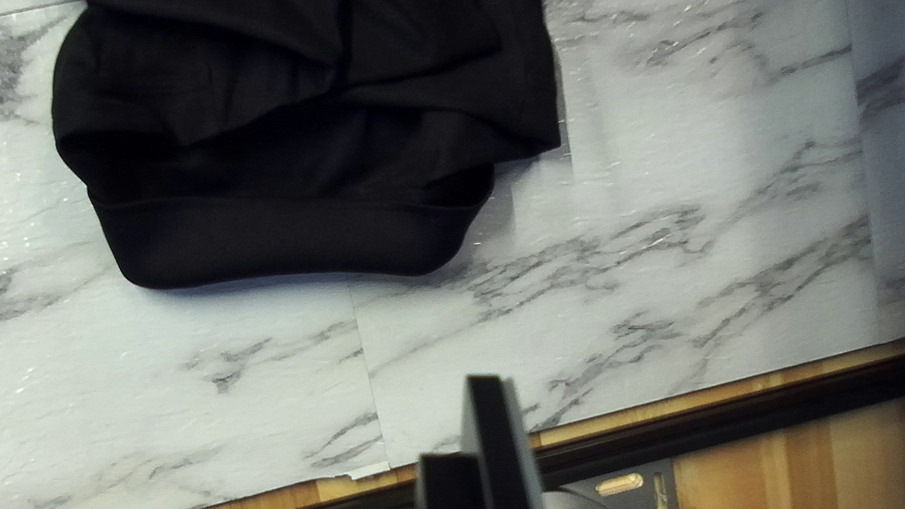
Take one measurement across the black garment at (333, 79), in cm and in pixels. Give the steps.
Real size ≈ 25.1 cm
Endpoints: (54, 95), (552, 67)
Size in the image = √((552 − 54)² + (95 − 67)²) = 499 px
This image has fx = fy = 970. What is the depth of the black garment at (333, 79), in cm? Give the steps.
Depth = focal length × real size / size in the image = 970 × 25.1 / 499 = 48.8 cm
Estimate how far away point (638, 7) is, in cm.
52.6
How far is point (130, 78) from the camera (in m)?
0.472
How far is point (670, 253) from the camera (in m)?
0.556
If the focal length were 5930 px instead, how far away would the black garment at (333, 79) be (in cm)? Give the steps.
Depth = focal length × real size / size in the image = 5930 × 25.1 / 499 = 298.3 cm
